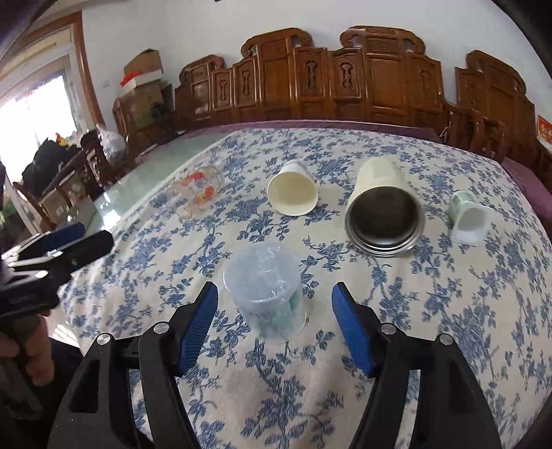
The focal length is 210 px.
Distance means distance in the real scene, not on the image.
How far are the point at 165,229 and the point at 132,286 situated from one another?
126 mm

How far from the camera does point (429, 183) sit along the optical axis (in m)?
0.328

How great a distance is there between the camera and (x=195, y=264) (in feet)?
0.904

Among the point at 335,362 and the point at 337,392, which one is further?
the point at 335,362

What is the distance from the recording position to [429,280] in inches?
7.58

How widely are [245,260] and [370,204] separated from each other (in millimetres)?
157

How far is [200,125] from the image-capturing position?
160.6cm

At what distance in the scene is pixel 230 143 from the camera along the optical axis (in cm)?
64.3

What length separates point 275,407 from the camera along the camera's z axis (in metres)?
0.134

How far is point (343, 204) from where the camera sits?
317 mm

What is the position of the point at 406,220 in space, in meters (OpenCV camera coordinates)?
(0.160, -0.015, 0.223)

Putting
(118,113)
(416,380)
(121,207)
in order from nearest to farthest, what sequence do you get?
1. (416,380)
2. (121,207)
3. (118,113)

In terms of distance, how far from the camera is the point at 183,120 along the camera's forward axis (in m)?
1.672

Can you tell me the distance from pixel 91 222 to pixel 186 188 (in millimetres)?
442

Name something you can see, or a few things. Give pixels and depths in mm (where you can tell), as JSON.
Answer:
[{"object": "steel-lined cream tumbler", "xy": [383, 207], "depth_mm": 229}, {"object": "paper cup", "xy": [293, 193], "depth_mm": 302}, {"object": "printed glass", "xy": [197, 191]}, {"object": "small white pot", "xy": [471, 219]}, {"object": "clear plastic cup", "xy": [265, 288]}, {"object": "floral tablecloth", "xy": [448, 311], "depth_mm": 158}]

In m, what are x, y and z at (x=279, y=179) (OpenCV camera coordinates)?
(0.007, -0.074, 0.287)

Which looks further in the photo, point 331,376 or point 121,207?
point 121,207

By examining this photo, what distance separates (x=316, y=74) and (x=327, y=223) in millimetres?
1236
